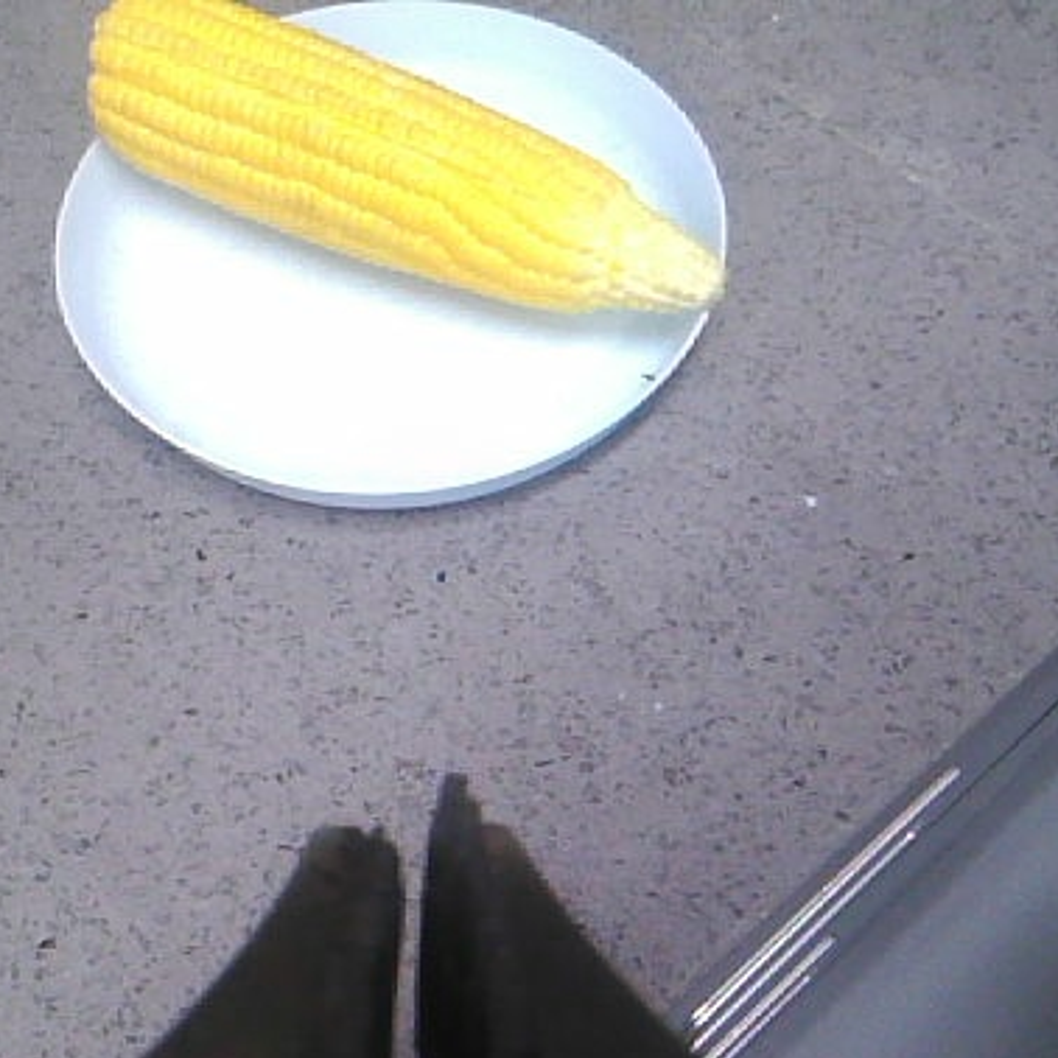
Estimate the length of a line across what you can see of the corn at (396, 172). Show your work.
True size: about 17.6 cm
Endpoints: (94, 47), (707, 301)
Size in the image = sqrt((707 - 94)^2 + (301 - 47)^2) = 664 px
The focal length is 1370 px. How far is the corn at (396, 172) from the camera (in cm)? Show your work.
Distance from the camera = focal length * true size / size in the image = 1370 * 17.6 / 664 = 36.3 cm
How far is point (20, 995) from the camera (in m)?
0.293
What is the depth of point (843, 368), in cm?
36.6
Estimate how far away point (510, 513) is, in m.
0.348
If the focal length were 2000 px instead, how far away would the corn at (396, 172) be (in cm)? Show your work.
Distance from the camera = focal length * true size / size in the image = 2000 * 17.6 / 664 = 53.0 cm
